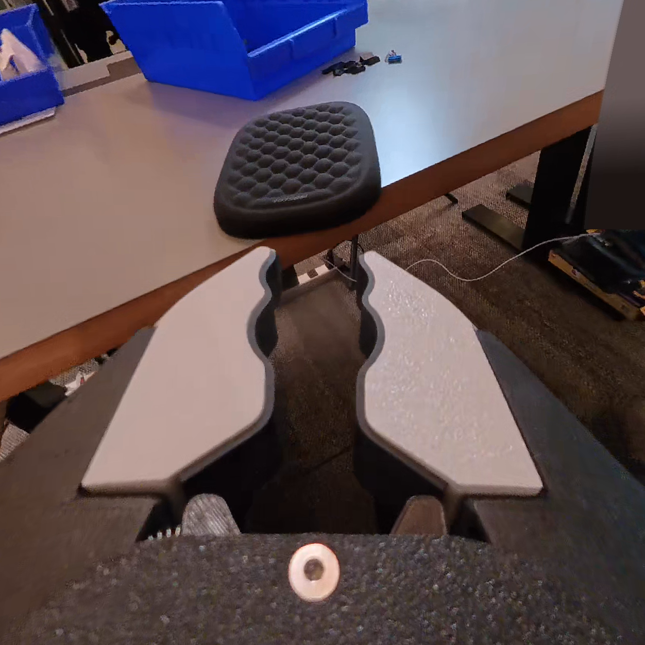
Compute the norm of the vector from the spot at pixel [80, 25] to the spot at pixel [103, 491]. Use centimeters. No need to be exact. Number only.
290

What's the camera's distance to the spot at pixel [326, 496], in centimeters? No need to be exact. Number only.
87

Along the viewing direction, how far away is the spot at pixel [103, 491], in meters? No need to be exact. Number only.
0.06

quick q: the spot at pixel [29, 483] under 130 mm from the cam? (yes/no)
Yes

